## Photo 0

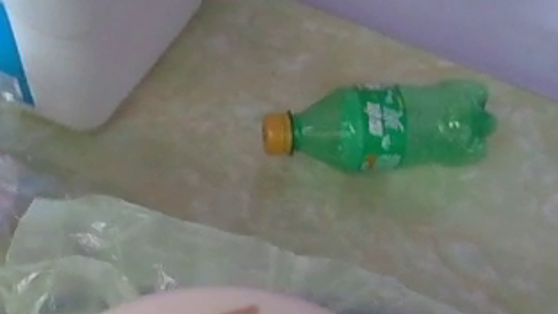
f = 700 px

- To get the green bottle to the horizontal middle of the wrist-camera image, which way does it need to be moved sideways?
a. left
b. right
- a. left
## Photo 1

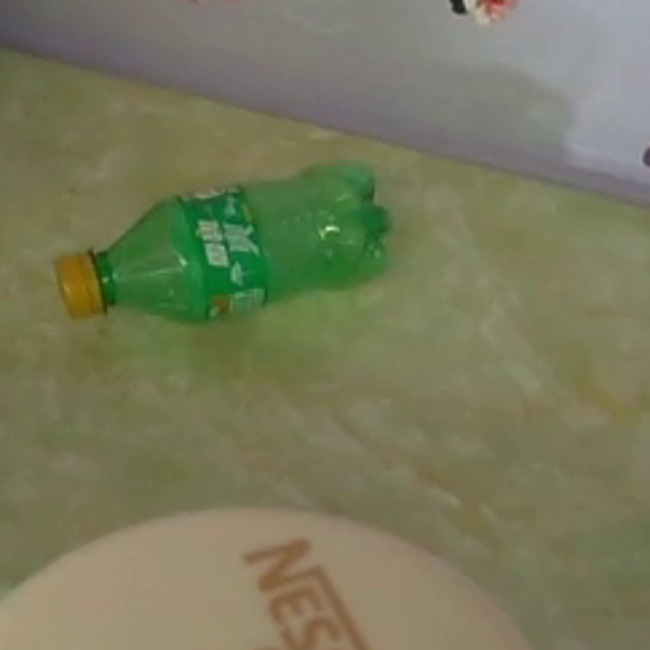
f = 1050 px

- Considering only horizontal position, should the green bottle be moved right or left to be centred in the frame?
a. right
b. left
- a. right
